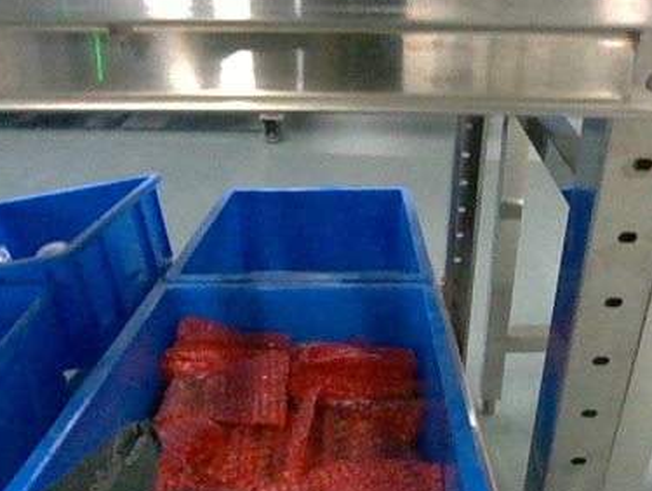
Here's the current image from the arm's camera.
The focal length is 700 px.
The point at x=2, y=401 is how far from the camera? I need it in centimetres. About 72.9 cm.
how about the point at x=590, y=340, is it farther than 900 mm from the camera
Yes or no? no
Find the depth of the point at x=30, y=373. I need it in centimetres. The depth is 81.6 cm.
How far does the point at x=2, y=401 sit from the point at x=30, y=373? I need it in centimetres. Estimated: 8.8 cm.
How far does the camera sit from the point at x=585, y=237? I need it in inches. Around 16.8 in.
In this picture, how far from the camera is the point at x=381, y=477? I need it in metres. About 0.600 m from the camera.
